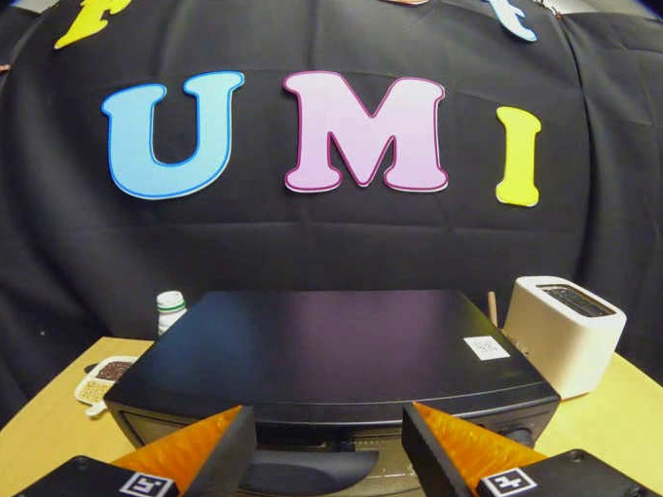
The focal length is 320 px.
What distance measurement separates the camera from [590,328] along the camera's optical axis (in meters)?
0.30

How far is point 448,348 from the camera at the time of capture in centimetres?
22.4

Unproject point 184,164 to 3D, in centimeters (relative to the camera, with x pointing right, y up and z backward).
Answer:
(-30.1, 20.5, -59.1)

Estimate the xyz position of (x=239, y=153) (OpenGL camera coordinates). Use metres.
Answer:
(-0.186, 0.226, -0.606)

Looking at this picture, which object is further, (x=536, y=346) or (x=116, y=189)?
(x=116, y=189)

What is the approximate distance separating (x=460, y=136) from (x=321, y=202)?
14.95 inches

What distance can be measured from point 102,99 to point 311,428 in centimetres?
82.6

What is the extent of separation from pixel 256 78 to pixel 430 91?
1.275 ft

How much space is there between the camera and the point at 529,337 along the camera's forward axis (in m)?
0.43

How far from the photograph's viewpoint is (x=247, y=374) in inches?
7.70

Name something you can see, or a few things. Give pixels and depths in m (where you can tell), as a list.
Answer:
- table (636, 421)
- white toaster (566, 332): 0.337 m
- small bottle (170, 308): 0.359 m
- oven (334, 343): 0.238 m

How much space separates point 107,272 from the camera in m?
0.60

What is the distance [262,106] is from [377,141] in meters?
0.26

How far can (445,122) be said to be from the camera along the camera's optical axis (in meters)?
0.66

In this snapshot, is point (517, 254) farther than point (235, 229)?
Yes

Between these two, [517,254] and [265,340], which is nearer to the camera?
[265,340]

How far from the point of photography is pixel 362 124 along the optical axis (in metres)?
0.63

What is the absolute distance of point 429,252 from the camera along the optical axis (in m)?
0.71
